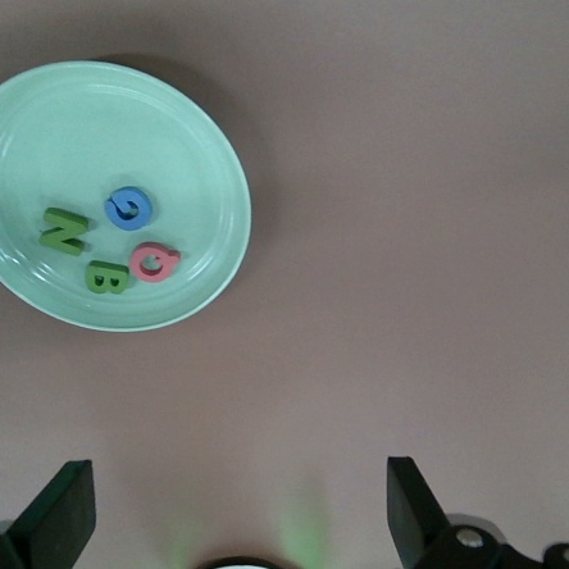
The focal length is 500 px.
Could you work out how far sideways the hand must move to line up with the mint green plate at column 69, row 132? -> left 4.9 in
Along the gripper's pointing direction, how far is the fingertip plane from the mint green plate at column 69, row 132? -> 7.3 in
